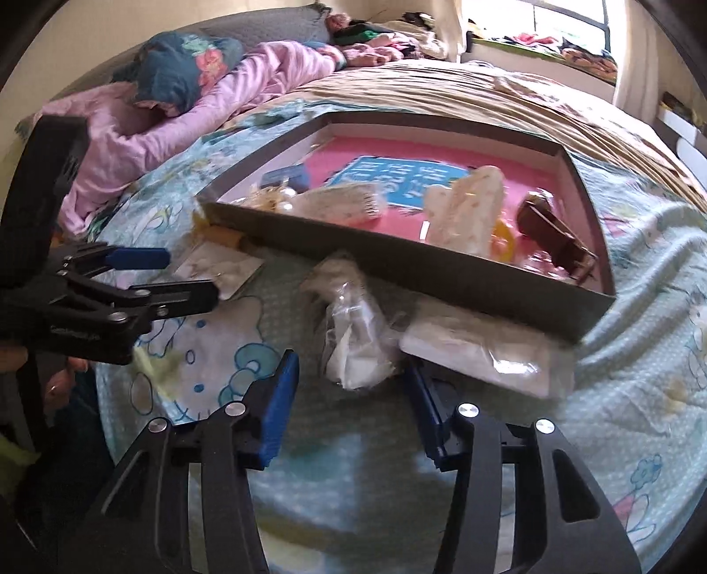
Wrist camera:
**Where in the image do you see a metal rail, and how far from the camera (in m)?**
I can't find the metal rail in this picture.

